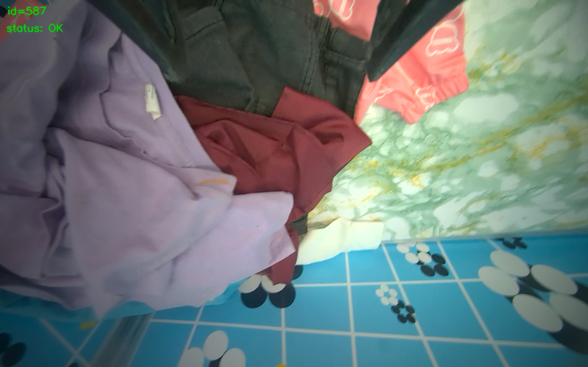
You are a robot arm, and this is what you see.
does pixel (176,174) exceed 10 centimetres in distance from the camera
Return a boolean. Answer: True
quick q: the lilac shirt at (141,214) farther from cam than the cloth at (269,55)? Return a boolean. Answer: False
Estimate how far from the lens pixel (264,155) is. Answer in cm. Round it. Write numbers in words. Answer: Twenty-five centimetres
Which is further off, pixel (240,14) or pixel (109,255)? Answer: Pixel (240,14)
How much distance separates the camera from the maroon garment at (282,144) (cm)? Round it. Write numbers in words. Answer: Twenty-five centimetres
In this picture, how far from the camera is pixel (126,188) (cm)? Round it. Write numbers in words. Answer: Eighteen centimetres
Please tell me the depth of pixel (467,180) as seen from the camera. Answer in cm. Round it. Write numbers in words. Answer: Thirty-six centimetres
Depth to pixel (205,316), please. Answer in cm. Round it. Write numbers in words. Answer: Thirty-nine centimetres
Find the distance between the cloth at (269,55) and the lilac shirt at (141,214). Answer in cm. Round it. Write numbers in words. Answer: Twenty centimetres
